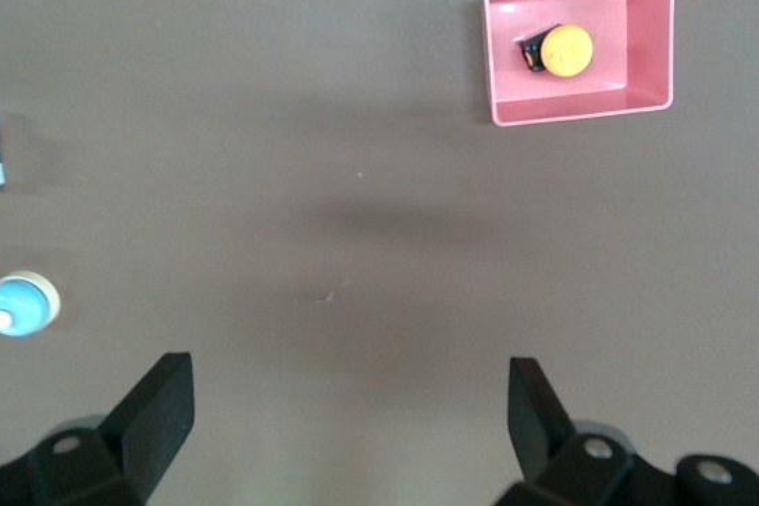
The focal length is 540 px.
<question>What's the grasp width for the yellow button at pixel x=565, y=53 in m? Round it. Digits only.</question>
<answer>0.04</answer>
<question>Depth reading at the pink tray at pixel x=627, y=6 in m? Round it. Digits only.</question>
<answer>0.47</answer>
<question>What is the depth value of the yellow button at pixel x=565, y=53 in m? Round it. Digits only.</question>
<answer>0.41</answer>
